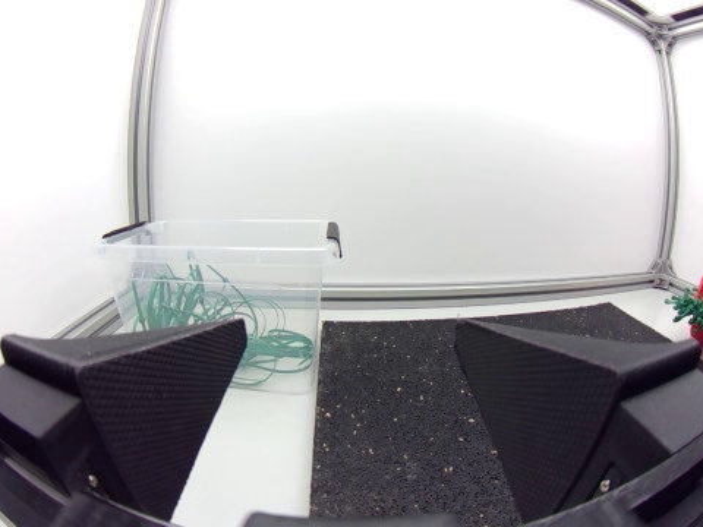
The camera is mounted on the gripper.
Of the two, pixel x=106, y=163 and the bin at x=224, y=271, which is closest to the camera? bin at x=224, y=271
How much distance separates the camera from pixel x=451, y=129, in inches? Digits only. 22.9
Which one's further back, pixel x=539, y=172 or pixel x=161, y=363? pixel x=539, y=172
